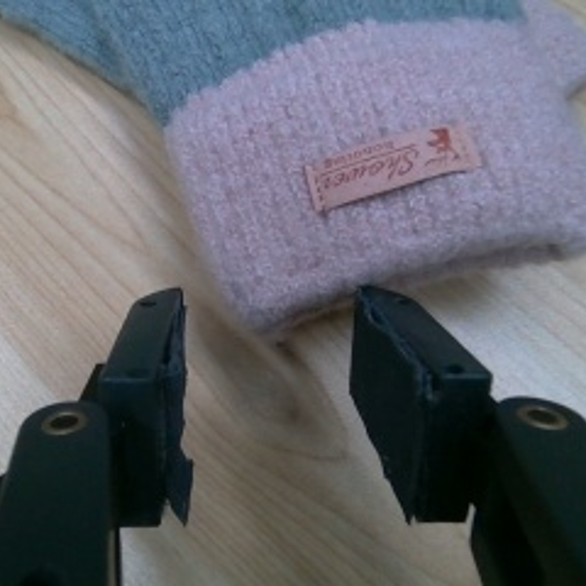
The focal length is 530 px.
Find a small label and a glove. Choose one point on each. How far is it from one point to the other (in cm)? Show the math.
Small label: at (416, 155), depth ≈ 9.9 cm
Glove: at (284, 84), depth ≈ 10.9 cm
Gap in the image plane ≈ 2.9 cm
Depth gap = 10.9 - 9.9 = 1.0 cm
Total distance = sqrt(gap in the image plane^2 + depth gap^2) = sqrt(2.9^2 + 1.0^2) = 3.1 cm
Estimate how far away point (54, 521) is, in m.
0.052
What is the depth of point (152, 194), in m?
0.134
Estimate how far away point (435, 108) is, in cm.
10.0
